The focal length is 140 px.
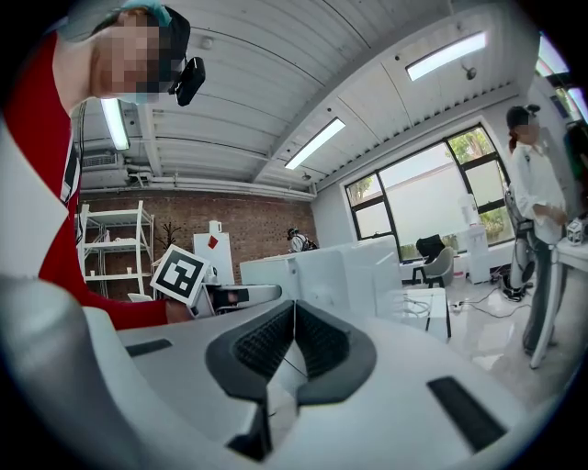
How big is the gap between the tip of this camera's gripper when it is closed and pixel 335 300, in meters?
0.097

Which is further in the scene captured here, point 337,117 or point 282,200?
point 282,200

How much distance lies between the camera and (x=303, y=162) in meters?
2.790

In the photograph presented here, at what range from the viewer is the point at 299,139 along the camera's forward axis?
2.119 meters

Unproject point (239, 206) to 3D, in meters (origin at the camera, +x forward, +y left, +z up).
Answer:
(2.862, 1.193, 0.582)

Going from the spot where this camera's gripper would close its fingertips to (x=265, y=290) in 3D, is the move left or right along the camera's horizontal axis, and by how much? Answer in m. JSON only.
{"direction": "left", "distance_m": 0.040}

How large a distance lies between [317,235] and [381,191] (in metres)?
2.044

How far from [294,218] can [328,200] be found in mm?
1035

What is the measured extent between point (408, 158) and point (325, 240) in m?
2.811

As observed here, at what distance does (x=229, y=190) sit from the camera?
258.3cm

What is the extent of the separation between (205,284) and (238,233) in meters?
2.769

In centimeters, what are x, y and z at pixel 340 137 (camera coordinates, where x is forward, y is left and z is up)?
(213.3, -82.2, 171.6)

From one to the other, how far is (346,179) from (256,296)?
3575 mm

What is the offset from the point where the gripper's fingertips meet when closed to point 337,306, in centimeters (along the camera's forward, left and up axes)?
(6.1, -6.4, -4.4)

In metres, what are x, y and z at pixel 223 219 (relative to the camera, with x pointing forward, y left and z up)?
(2.605, 1.419, 0.262)

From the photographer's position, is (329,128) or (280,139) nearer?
(329,128)

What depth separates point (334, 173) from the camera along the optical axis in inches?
130.11

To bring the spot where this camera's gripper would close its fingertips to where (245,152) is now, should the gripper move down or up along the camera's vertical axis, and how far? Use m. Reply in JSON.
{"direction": "up", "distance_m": 1.385}

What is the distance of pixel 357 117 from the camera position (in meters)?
1.707

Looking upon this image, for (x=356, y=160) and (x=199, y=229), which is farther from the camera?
(x=356, y=160)

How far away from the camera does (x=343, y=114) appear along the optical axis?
1.644m

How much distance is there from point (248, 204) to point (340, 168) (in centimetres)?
237.3

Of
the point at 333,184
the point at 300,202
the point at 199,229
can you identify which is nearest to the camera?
the point at 199,229

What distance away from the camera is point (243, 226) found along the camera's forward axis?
2.816 metres

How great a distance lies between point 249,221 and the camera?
9.587ft

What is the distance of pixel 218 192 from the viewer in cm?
263.9

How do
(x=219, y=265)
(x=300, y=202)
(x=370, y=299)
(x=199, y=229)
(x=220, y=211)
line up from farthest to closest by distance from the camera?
(x=300, y=202) → (x=220, y=211) → (x=199, y=229) → (x=219, y=265) → (x=370, y=299)
